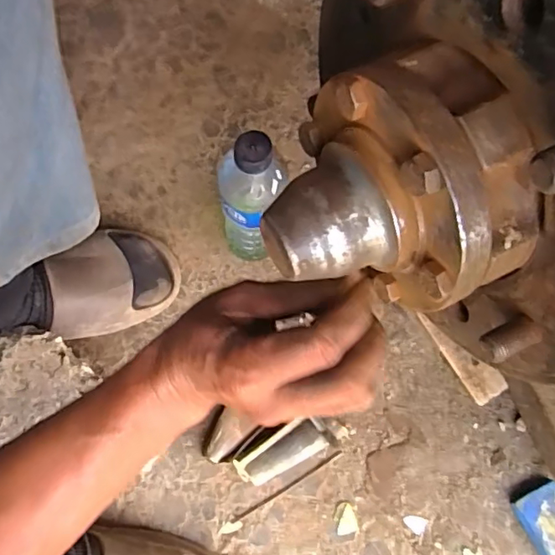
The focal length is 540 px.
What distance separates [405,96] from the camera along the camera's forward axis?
205 millimetres

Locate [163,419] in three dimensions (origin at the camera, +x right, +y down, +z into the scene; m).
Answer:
(-0.073, 0.090, 0.333)

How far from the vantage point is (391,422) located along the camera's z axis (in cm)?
63.6

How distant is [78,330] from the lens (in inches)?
23.28

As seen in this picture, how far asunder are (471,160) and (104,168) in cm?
58.2

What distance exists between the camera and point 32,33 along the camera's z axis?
0.311m

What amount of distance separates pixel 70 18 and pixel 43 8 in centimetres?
49.0

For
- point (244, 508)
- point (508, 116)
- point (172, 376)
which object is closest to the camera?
point (508, 116)

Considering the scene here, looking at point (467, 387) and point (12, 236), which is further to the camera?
point (467, 387)

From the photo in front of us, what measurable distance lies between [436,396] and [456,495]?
0.110 m

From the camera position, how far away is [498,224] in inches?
8.75

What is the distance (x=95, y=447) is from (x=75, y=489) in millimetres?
31

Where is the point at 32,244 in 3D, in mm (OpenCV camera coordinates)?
(-224, -29, 477)

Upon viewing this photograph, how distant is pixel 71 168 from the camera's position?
0.441 metres

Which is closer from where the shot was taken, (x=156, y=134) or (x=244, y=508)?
(x=244, y=508)

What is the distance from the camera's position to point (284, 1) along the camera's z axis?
0.784 meters

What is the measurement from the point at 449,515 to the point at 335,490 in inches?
5.07

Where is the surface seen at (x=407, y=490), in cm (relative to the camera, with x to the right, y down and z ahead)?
(14.6, 24.2, 61.4)

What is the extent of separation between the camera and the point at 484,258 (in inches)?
8.51

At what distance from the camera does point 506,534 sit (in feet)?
1.962

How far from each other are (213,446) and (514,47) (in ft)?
1.620

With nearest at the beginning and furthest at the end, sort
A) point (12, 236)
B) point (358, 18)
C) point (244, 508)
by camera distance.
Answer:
point (358, 18), point (12, 236), point (244, 508)

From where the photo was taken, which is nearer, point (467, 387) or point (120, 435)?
point (120, 435)
